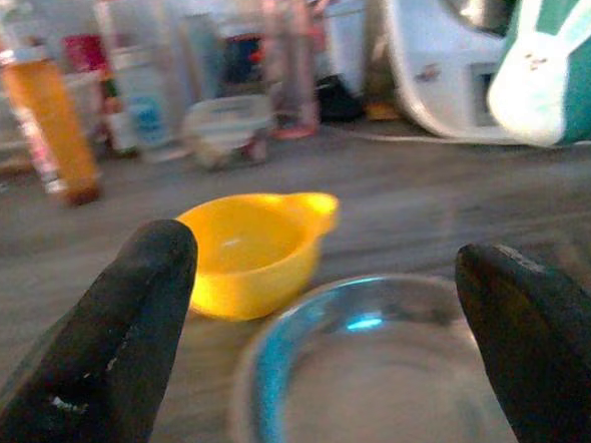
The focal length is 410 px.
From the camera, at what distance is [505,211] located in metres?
0.359

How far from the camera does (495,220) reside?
0.347m

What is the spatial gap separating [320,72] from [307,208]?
1.408ft

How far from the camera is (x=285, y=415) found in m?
0.198

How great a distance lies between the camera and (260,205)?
306mm

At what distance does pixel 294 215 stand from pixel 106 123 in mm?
403

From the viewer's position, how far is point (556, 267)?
0.287 metres

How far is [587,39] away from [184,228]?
0.223 m

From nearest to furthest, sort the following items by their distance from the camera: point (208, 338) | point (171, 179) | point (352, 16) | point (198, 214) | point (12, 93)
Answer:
point (208, 338)
point (198, 214)
point (12, 93)
point (171, 179)
point (352, 16)

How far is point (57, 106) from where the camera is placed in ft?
1.344

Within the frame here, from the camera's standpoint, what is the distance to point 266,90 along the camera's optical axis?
1.887 ft

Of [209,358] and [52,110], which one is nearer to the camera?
[209,358]

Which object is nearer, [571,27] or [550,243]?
[571,27]

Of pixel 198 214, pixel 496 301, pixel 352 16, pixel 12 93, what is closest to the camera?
pixel 496 301

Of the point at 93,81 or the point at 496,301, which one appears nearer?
the point at 496,301

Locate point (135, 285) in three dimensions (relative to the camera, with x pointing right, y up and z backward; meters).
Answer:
(-0.028, -0.011, -0.070)

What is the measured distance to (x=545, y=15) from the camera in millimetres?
208

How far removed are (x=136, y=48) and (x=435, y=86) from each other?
368mm

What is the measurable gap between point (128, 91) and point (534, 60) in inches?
18.33

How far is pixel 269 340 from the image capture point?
215 mm

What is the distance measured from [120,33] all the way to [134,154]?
0.534 ft

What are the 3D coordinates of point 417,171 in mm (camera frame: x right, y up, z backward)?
(135, 55, -449)

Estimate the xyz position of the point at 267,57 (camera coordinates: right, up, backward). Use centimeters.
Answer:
(-3.8, 22.2, -54.8)
